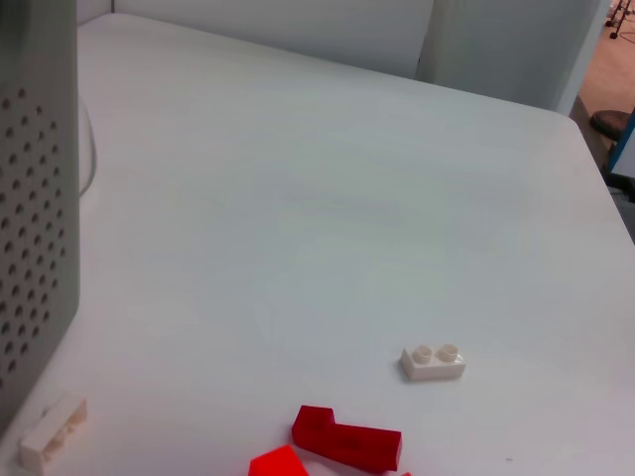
In the comparison between the spot at (x=93, y=435) and the spot at (x=452, y=397), the closer to the camera is the spot at (x=93, y=435).
The spot at (x=197, y=348) sits 320 mm from the camera.
Between the spot at (x=517, y=260) and the spot at (x=599, y=374), the one that comes first in depth is the spot at (x=599, y=374).
As the crow flies, the spot at (x=452, y=397) to the spot at (x=63, y=68) is 243 mm.
As for the spot at (x=569, y=389) and the spot at (x=63, y=68), the farther away is the spot at (x=569, y=389).
The direct distance between the spot at (x=517, y=260) and the spot at (x=197, y=348) works out to 250 mm.
